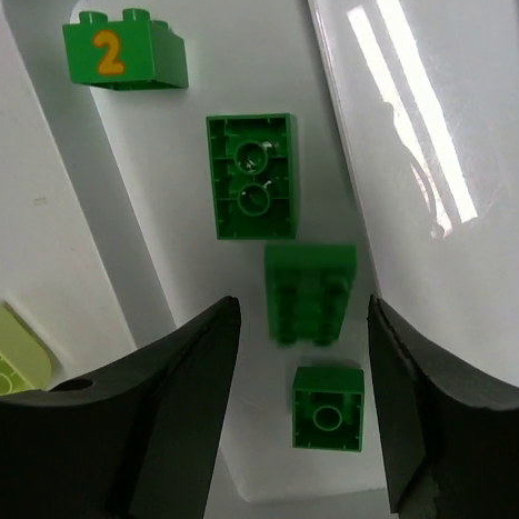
If this photo were flipped top-to-bottom, on which side would the small dark green lego @ x=135, y=52 appear, right or left? Answer in JSON. Answer: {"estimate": "left"}
If you cropped inward from the right edge of this photo, which would be cut off first, the small green brick @ x=6, y=360 or the small dark green lego @ x=135, y=52? Answer in JSON. Answer: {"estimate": "the small dark green lego"}
Swinging the camera to the left, is the small green brick @ x=6, y=360 lost from view earlier or later than the middle of the current shot? Answer in JSON. Answer: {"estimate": "later"}
